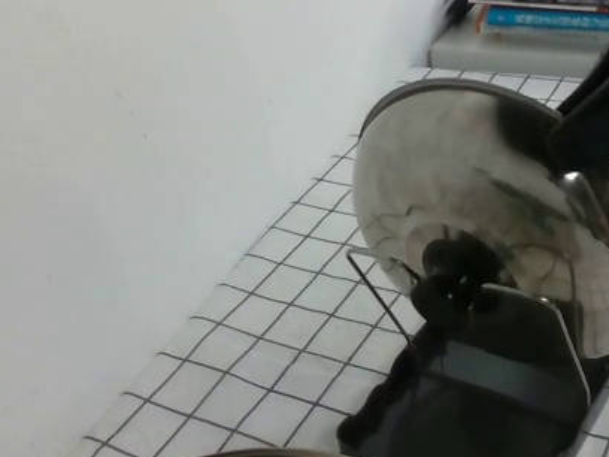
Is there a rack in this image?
Yes.
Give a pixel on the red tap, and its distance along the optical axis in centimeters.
Not in view.
